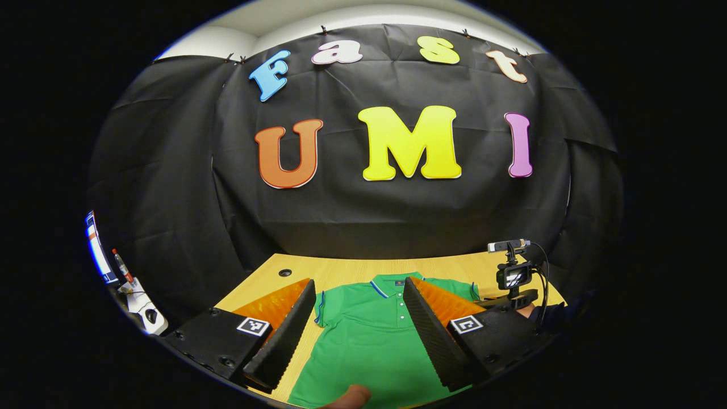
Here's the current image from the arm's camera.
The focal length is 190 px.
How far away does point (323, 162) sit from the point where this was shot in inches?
25.0 inches
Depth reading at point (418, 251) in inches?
26.0 inches
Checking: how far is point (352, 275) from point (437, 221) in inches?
14.6 inches
